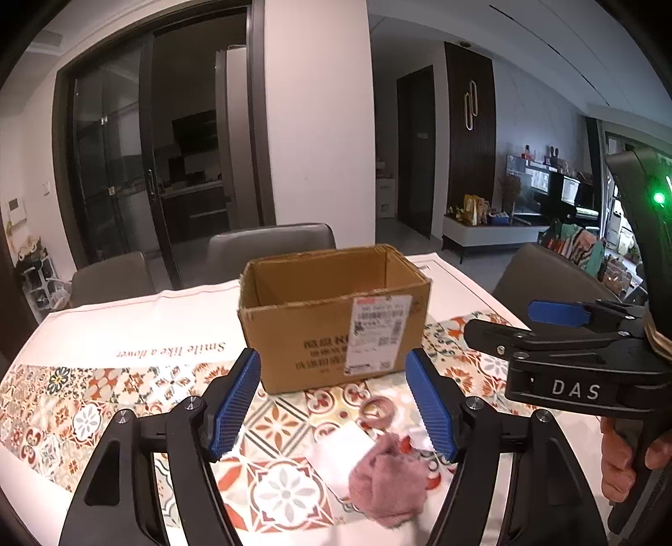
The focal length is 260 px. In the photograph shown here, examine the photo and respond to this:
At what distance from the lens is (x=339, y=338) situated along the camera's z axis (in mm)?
308

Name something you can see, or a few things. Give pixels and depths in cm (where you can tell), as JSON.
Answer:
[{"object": "open cardboard box", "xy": [336, 319], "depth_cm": 29.4}, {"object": "pink hair tie", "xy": [376, 410]}, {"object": "crumpled pink cloth", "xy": [389, 483], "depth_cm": 19.9}]

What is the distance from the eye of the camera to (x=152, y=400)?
315 mm

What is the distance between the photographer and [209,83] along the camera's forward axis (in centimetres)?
223.9

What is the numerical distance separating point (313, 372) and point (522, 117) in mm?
3522

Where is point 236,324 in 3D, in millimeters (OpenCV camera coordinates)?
(-194, 79, 492)

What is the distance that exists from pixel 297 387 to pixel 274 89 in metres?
1.376

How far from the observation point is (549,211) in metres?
2.492

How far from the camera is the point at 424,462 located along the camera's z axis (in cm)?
23.0

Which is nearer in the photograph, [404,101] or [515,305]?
[515,305]

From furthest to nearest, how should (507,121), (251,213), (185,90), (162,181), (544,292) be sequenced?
(162,181)
(185,90)
(507,121)
(251,213)
(544,292)

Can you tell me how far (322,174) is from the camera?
1.324 meters

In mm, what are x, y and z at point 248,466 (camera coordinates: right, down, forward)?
(-101, 217, 243)

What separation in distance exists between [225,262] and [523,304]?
0.773 m

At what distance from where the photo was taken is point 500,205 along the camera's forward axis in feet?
7.914

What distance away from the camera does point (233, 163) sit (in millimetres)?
1358

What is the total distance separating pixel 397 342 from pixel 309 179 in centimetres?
120.7

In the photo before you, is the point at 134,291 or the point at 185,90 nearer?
the point at 134,291
